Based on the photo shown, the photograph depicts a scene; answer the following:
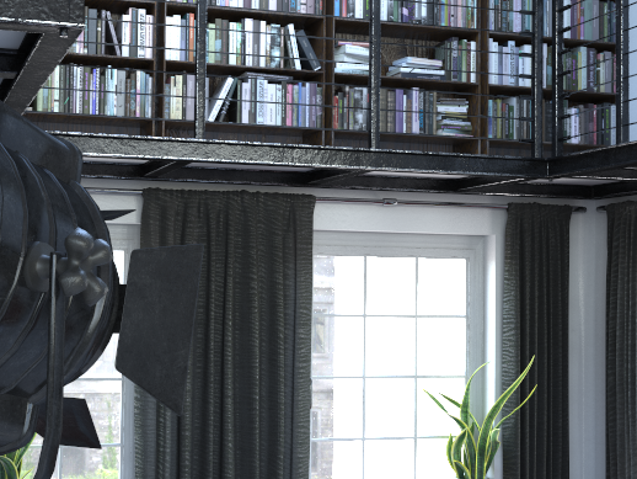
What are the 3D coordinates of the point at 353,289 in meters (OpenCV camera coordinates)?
(0.19, 0.28, 6.15)

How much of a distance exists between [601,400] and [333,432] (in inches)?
62.8

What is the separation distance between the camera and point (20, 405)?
111cm

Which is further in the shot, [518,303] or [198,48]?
[518,303]

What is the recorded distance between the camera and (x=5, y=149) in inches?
41.3

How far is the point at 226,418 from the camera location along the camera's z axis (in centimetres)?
556

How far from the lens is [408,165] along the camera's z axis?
16.8 feet

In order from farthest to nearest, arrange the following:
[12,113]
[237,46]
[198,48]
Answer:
[237,46]
[198,48]
[12,113]

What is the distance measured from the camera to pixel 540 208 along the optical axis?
6.32 metres

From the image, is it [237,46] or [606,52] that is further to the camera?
[606,52]

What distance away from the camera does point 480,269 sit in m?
6.43

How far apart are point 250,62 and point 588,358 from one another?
2.67 meters

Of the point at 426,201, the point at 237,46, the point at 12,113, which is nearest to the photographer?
the point at 12,113

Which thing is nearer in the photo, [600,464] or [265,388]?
[265,388]

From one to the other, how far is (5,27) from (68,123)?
10.4ft

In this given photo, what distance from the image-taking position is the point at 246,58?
5.54 meters

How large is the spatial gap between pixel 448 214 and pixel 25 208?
5303mm

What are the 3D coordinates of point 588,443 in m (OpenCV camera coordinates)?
(1.55, 1.18, 6.50)

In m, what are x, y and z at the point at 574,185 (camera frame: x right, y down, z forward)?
(1.46, -0.31, 6.44)

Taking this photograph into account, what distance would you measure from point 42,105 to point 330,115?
4.89 ft

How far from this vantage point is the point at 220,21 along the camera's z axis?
18.1ft

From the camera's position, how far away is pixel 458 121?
19.7 feet

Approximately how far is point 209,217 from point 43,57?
3.00 meters
